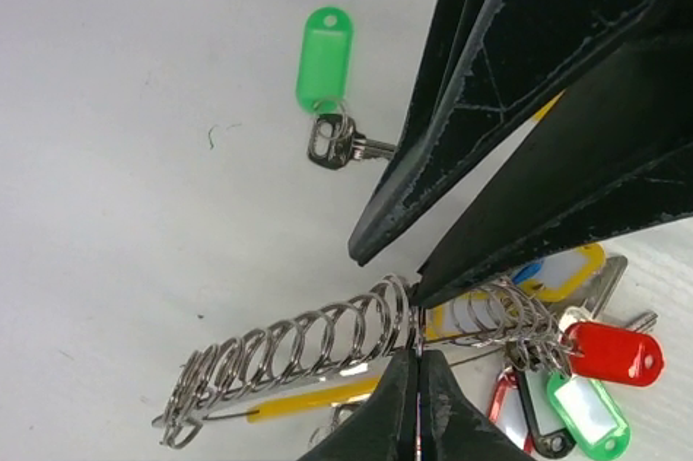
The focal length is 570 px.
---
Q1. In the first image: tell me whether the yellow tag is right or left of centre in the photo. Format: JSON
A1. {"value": "right"}

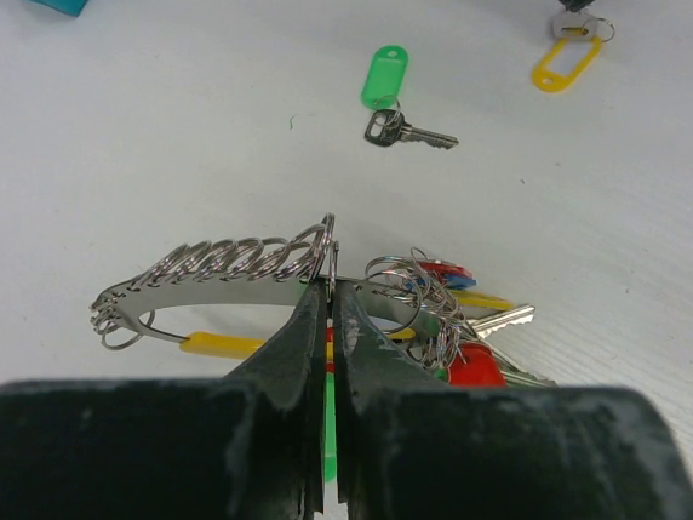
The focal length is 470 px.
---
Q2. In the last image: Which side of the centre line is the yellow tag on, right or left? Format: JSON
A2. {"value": "right"}

